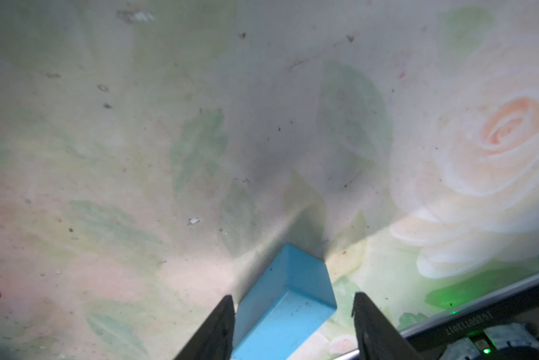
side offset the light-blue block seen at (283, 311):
0.3 centimetres to the left.
